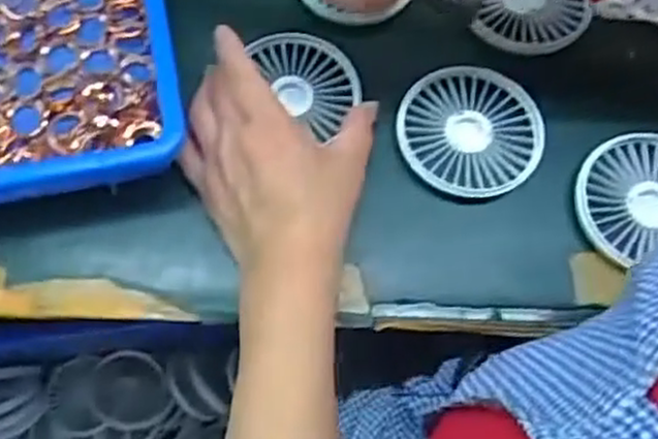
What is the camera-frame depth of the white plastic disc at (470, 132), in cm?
49.7
